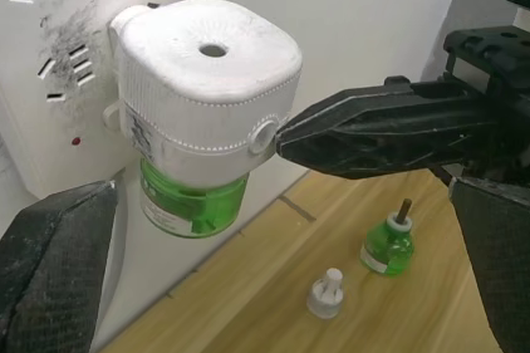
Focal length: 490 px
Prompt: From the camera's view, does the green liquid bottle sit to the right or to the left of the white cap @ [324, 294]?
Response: left

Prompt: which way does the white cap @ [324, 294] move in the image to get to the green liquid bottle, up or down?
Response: up

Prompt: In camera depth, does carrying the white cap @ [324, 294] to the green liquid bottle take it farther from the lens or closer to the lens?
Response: closer

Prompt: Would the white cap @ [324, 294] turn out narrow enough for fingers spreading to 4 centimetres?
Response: yep

